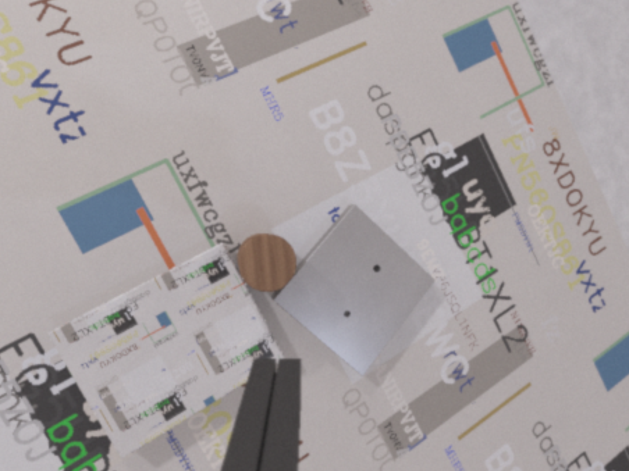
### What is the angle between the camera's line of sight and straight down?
around 13 degrees

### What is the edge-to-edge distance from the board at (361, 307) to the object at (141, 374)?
around 10 mm

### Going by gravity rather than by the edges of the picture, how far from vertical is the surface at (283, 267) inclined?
around 90 degrees

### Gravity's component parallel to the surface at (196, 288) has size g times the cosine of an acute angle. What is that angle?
around 90 degrees

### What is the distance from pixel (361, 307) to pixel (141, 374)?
around 135 mm

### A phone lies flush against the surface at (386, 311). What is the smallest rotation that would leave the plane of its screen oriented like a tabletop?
around 0 degrees

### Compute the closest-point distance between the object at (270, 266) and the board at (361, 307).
around 6 mm

